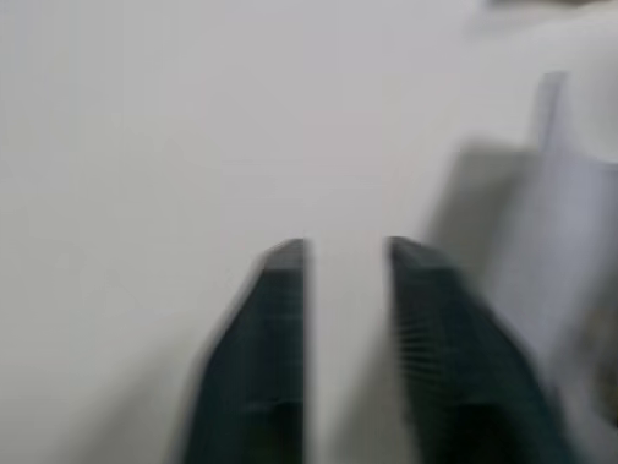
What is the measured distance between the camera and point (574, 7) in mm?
297

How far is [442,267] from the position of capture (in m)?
0.081

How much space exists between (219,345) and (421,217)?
0.139 metres

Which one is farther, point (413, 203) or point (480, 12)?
point (480, 12)

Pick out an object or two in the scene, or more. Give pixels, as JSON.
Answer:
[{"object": "open case", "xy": [579, 249]}]

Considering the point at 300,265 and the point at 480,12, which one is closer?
the point at 300,265

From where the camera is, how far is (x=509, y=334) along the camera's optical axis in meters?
0.074

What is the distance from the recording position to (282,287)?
3.04 inches

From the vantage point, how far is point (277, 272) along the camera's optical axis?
0.265 ft

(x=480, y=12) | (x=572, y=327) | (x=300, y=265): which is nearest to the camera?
(x=300, y=265)

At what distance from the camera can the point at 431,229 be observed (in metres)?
0.188

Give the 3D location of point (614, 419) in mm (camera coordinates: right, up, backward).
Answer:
(88, -54, -141)

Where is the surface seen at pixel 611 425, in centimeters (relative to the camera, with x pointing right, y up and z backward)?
(8.7, -5.5, -14.0)

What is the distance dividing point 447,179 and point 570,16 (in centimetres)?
17.1

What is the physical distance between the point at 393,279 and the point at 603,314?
0.108 meters

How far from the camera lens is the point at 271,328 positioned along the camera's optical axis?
70 millimetres

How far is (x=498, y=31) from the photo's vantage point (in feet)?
0.935
